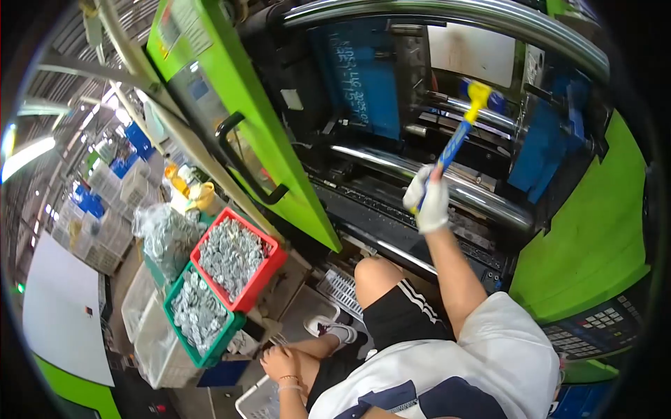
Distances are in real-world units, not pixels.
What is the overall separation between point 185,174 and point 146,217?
0.313 m

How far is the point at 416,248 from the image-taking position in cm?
55.7

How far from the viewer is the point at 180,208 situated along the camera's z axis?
920 mm

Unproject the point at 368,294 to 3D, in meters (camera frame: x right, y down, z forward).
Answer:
(0.097, 0.210, 0.539)

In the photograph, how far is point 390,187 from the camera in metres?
0.653

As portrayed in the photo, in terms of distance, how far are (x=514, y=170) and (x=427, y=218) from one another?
28.7 centimetres

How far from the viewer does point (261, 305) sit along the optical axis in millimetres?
829

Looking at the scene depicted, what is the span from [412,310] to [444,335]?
120 mm

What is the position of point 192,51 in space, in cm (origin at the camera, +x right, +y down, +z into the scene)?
(-20.0, -23.6, 19.1)

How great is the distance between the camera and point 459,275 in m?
0.317

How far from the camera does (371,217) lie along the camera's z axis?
65.2 cm

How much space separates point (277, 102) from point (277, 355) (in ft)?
2.351

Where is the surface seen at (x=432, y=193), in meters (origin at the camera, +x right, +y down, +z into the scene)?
(0.167, -0.036, 0.329)

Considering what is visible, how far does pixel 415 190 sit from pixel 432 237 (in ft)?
0.286

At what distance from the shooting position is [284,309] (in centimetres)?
85.0

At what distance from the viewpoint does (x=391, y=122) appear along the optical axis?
529 mm

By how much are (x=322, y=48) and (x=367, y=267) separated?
0.591 meters

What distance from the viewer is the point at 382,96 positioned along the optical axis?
47.2 cm
